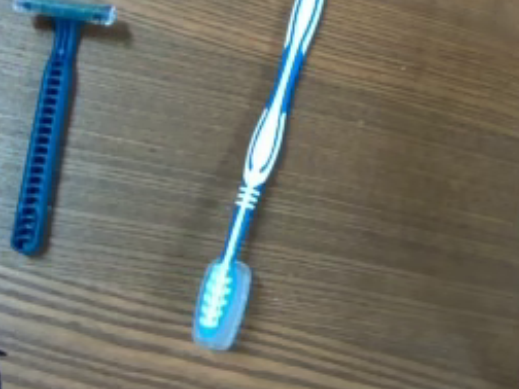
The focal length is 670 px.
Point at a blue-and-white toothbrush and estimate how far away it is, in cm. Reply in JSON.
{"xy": [225, 287], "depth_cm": 27.6}
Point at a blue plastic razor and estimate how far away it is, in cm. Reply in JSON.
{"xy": [75, 15], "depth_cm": 29.6}
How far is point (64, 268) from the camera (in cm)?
28.4
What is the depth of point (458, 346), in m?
0.312
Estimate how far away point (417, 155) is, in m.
0.332
